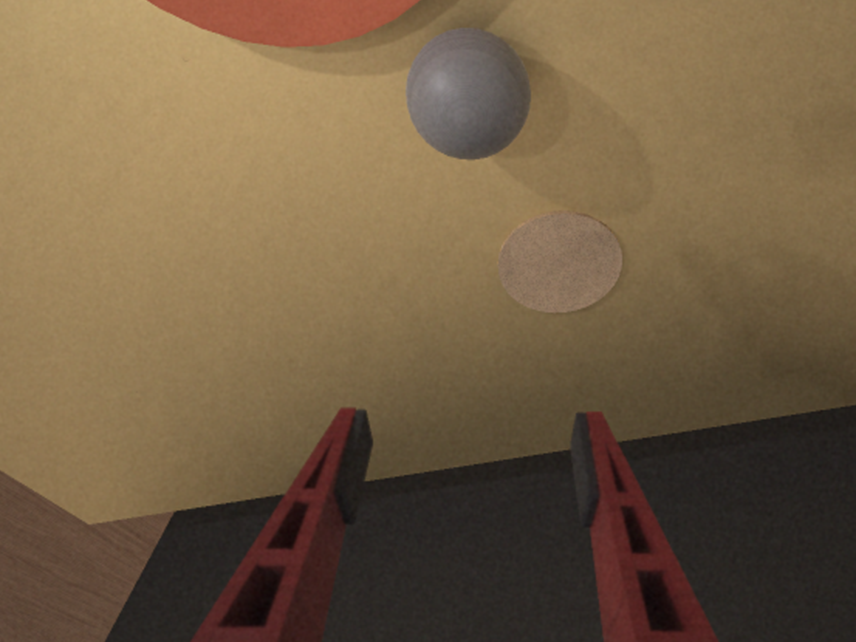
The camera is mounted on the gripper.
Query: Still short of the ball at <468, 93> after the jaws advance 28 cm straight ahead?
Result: No
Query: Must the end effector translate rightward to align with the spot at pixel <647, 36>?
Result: Yes
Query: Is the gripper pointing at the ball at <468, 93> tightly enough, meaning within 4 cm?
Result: Yes
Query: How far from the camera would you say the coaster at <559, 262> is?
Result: 36.7 cm
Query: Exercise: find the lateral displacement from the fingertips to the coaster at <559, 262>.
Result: Right by 5.1 cm
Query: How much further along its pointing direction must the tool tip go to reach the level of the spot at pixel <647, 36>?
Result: 23.6 cm
